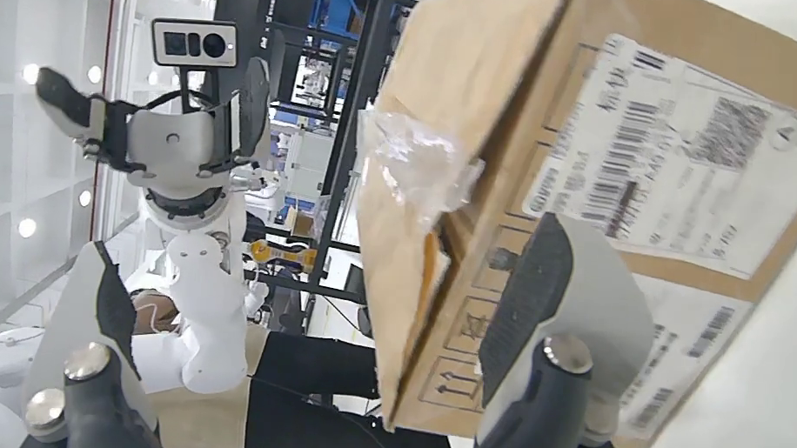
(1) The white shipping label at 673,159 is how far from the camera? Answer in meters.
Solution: About 0.173 m
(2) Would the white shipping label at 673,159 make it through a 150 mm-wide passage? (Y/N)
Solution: Y
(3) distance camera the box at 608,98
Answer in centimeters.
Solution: About 16.3 cm
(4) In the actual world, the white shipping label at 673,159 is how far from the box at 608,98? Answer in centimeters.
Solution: About 4.3 cm
